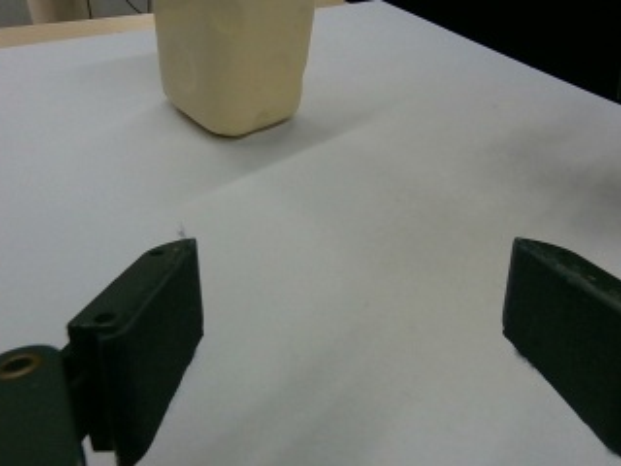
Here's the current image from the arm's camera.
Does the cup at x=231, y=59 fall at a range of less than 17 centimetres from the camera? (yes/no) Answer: No
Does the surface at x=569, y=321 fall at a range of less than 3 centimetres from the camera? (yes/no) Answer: No
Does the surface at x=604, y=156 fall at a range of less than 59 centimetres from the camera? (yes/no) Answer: Yes
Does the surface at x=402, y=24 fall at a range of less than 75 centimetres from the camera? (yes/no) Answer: Yes
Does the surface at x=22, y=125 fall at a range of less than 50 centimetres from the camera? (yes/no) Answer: Yes
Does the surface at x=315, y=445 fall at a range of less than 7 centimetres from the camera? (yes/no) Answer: No
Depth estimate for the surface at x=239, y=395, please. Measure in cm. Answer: 16.8 centimetres
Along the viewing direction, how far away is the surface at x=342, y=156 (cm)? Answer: 30.6 centimetres
